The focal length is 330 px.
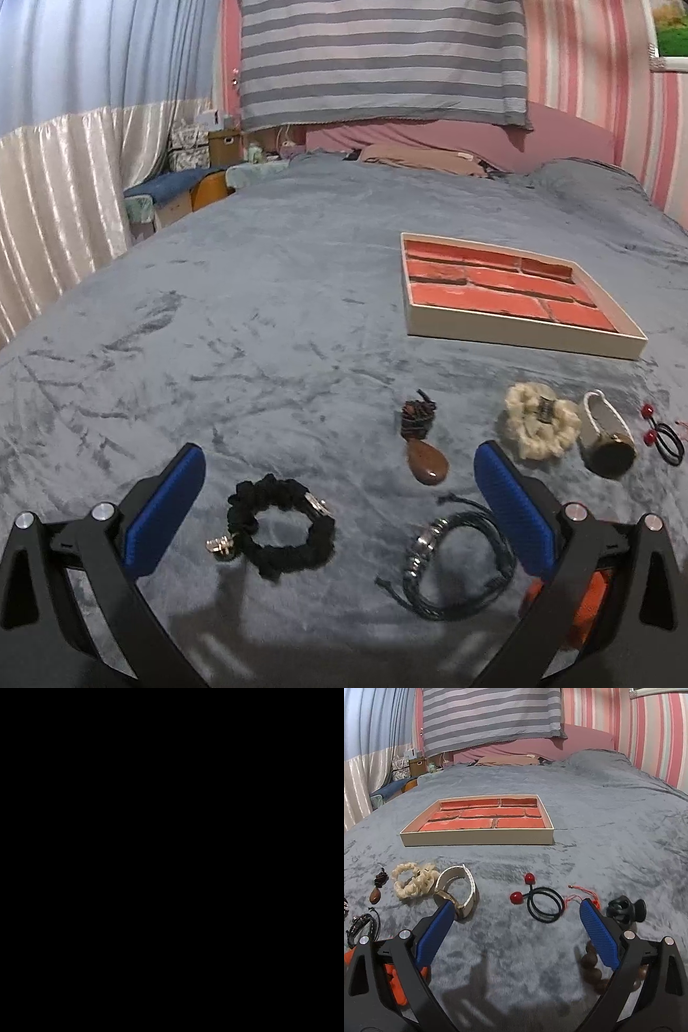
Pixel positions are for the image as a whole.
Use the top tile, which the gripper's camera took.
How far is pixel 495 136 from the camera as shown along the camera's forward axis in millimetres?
1474

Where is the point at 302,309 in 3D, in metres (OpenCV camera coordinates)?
(-0.046, -0.038, 0.362)

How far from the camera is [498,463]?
3.70 inches

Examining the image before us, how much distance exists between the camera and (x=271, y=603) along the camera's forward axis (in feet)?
0.434

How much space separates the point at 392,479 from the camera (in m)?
0.203

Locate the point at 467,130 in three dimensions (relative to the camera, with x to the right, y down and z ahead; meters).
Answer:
(0.718, -1.234, 1.497)

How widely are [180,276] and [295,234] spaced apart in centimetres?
22.8

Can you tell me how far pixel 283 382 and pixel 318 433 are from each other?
6.0 centimetres

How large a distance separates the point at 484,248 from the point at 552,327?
0.784 ft

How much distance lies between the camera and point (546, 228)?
2.467 ft

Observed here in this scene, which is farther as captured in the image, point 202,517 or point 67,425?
point 67,425

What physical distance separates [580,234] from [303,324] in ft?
3.074

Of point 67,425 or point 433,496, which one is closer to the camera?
point 433,496

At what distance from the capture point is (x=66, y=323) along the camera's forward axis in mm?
338

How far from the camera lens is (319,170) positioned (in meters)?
1.201

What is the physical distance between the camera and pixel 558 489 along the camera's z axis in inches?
7.24

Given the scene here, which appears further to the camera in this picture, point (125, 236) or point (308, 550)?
point (125, 236)
